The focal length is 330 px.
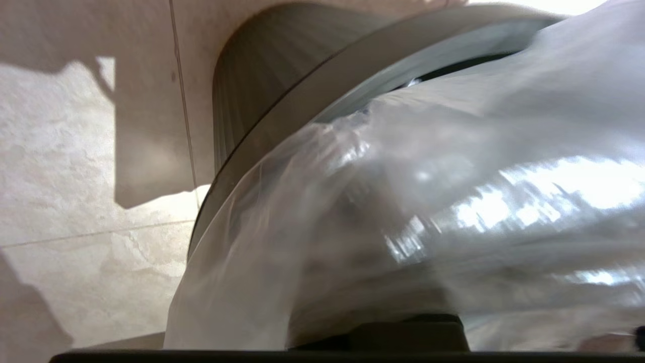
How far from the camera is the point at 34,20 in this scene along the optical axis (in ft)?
0.906

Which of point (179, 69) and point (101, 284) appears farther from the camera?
point (101, 284)

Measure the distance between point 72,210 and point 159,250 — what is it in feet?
0.382

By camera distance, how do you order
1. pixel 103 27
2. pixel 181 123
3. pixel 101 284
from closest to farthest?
1. pixel 103 27
2. pixel 181 123
3. pixel 101 284

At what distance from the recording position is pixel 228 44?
0.337 m

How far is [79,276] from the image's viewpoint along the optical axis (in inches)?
16.90

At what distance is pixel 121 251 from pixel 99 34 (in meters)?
0.271

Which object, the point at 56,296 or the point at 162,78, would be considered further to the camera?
the point at 56,296

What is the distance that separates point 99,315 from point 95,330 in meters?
0.035

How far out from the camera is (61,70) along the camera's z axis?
30.1 centimetres

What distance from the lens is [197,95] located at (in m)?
0.359

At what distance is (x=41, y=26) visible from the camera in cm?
28.0

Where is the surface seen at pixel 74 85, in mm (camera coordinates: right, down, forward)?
(-238, -96, 311)

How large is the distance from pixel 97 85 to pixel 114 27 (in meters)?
0.059

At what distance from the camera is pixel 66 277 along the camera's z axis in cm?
42.3

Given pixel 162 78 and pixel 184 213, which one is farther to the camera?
pixel 184 213

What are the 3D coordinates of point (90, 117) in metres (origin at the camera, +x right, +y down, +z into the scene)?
(-0.236, -0.069, 0.330)

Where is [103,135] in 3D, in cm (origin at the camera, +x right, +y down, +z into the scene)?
(-23.2, -5.3, 34.5)

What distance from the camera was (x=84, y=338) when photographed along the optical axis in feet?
1.621

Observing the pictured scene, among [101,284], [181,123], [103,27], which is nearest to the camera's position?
[103,27]

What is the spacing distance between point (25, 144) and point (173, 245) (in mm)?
201

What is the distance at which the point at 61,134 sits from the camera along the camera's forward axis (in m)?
0.329

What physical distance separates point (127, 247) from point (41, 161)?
0.483 feet
